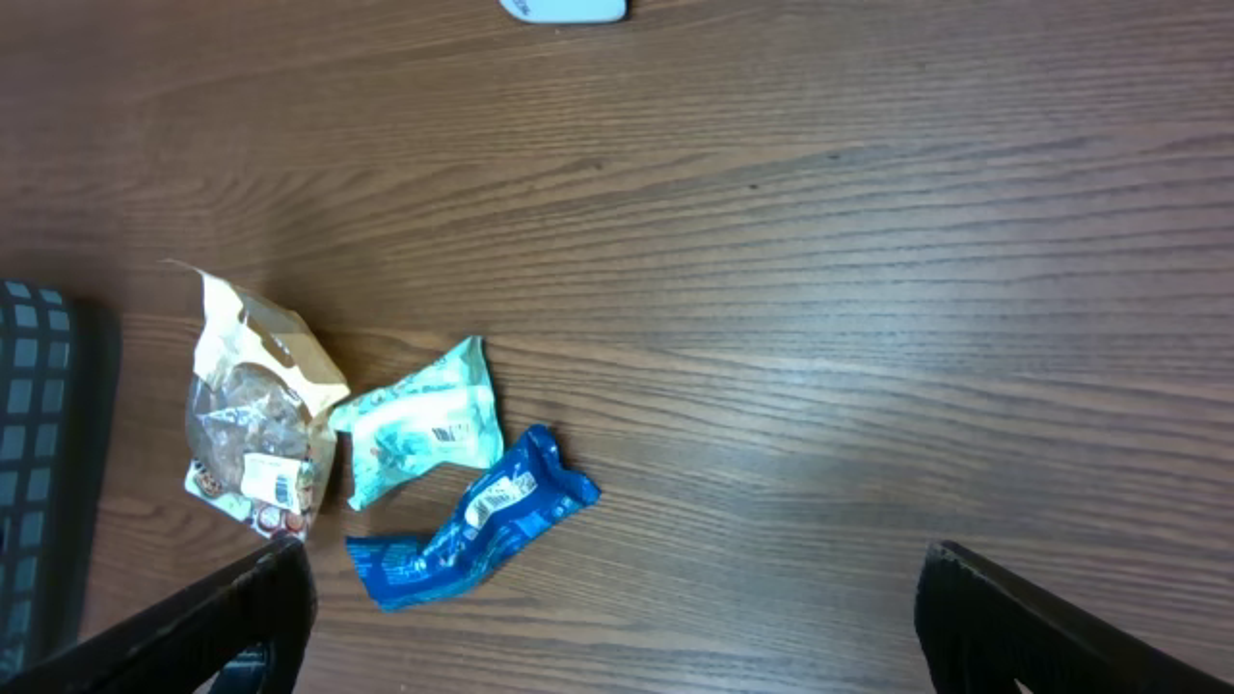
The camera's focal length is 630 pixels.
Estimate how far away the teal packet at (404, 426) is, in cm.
40.9
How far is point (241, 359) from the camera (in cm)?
42.8
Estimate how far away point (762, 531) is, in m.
0.350
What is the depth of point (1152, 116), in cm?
29.9
